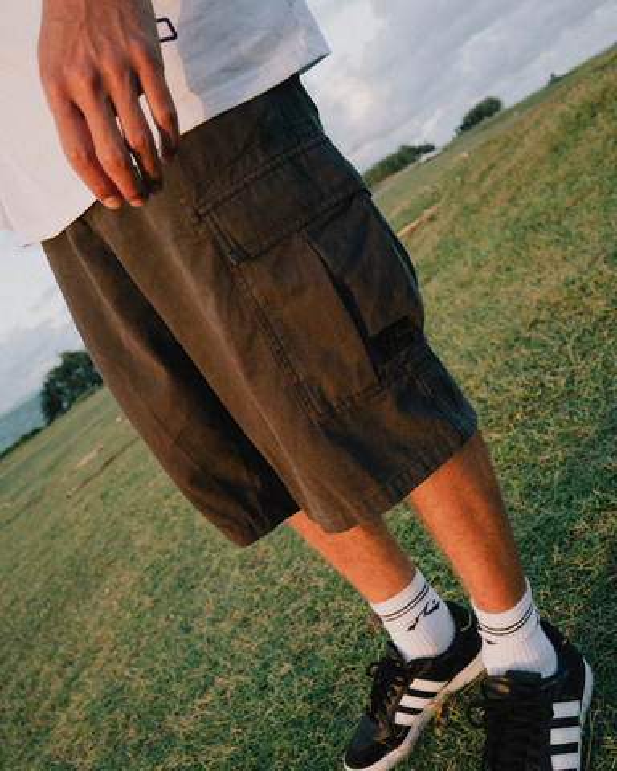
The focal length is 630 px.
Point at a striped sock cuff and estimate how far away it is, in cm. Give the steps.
Position in the image: (510, 620)
Edges: (481, 633), (537, 611)
Span in pixels = √((537 − 481)² + (633 − 611)²) = 60 px
Actual span ≈ 8.1 cm
Distance = focal length × actual span / span in pixels = 630 × 8.1 / 60 = 85.0 cm
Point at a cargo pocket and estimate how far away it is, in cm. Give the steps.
Position in the image: (301, 272)
Edges: (275, 159), (336, 413)
Span in pixels = √((336 − 275)² + (413 − 159)²) = 261 px
Actual span ≈ 28.6 cm
Distance = focal length × actual span / span in pixels = 630 × 28.6 / 261 = 69.0 cm
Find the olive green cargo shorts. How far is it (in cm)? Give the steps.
Position in the image: (265, 328)
Edges: (182, 145), (368, 518)
Span in pixels = √((368 − 182)² + (518 − 145)²) = 417 px
Actual span ≈ 47.9 cm
Distance = focal length × actual span / span in pixels = 630 × 47.9 / 417 = 72.4 cm
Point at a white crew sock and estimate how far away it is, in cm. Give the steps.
Position in the image: (418, 620)
Edges: (400, 591), (437, 654)
Span in pixels = √((437 − 400)² + (654 − 591)²) = 73 px
Actual span ≈ 11.0 cm
Distance = focal length × actual span / span in pixels = 630 × 11.0 / 73 = 94.9 cm
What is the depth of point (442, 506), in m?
0.800
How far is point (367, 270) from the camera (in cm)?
69.7
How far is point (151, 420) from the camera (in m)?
0.850
